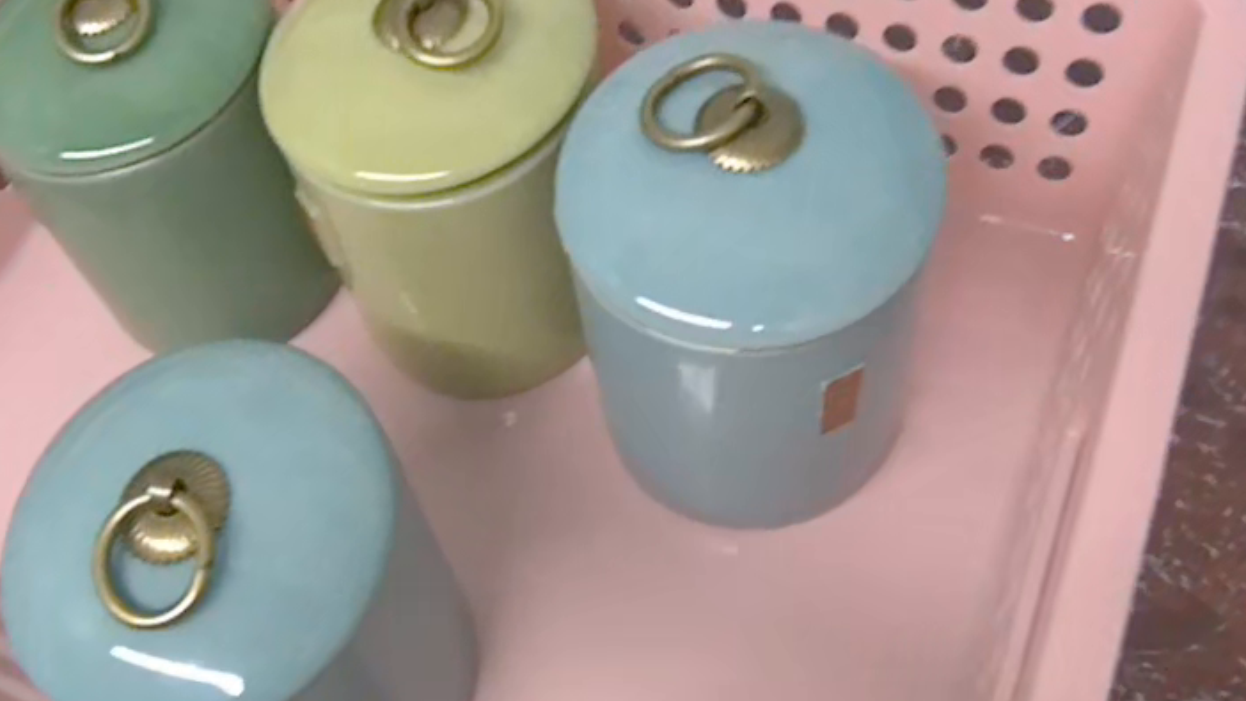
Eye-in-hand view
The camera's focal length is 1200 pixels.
1. Give me the longest visible dimension of the blue tea canister located at [749, 181]. I need it in cm.
10.8
2. narrower than 10 cm, the blue tea canister located at [749, 181]?
yes
